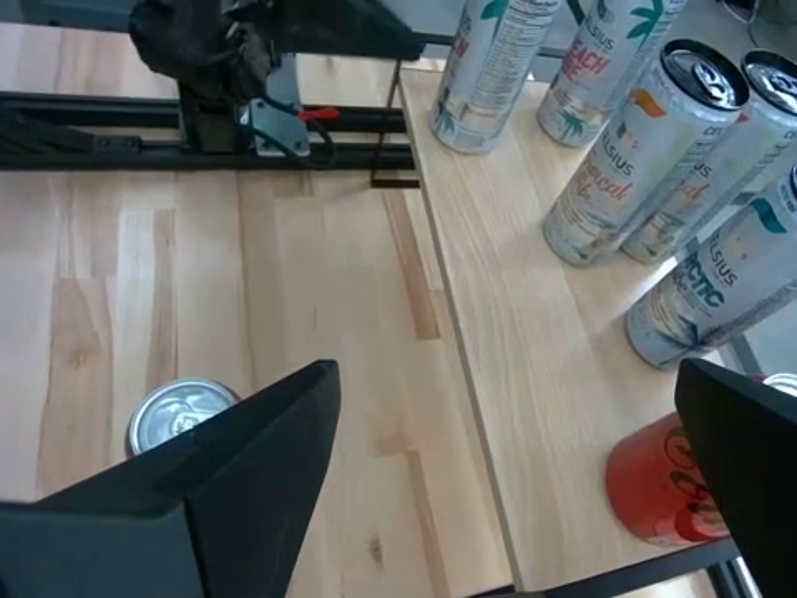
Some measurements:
The white can at pixel x=689, y=97 length (centimetres)? That's around 15.7 cm.
How much jaw opening does the white can at pixel x=689, y=97 require (centimetres)? It measures about 5.1 cm.
distance camera the white can at pixel x=689, y=97
Measure in centimetres. Looks like 27.2 cm.
